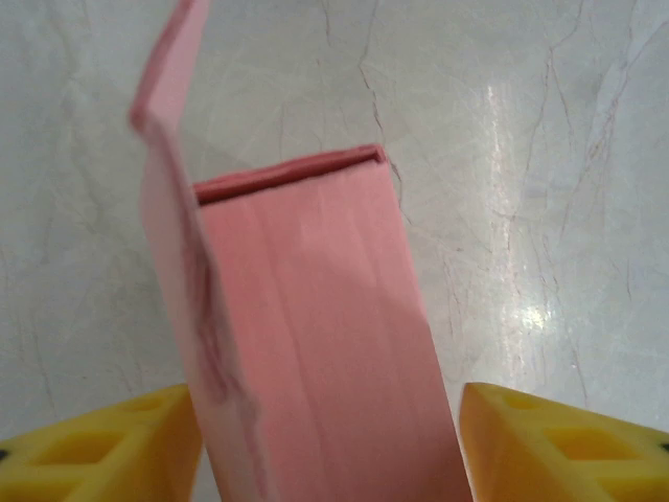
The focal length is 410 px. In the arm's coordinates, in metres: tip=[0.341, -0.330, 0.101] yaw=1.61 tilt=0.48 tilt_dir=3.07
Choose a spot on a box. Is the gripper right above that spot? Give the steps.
Box: pixel (314, 335)
Where the gripper would land: (332, 407)
Gap right in the image: about -0.004 m
Gap up in the image: about 0.020 m
Image right, in the arm's axes = (cos(yaw), sin(yaw)) = (cos(1.61), sin(1.61)) = (-0.039, 0.999)
Image up, in the arm's axes = (-sin(yaw), cos(yaw)) = (-0.999, -0.039)
Move = gap right * image right + gap up * image up = -0.004 * (-0.039, 0.999) + 0.020 * (-0.999, -0.039) = (-0.020, -0.005) m
New position = tip + move = (0.341, -0.330) + (-0.020, -0.005) = (0.321, -0.335) m
Distance to move = sqrt((-0.020)^2 + (-0.005)^2) = 0.021 m
Lined up (within 0.02 m)? 0.021 >= 0.02, so no
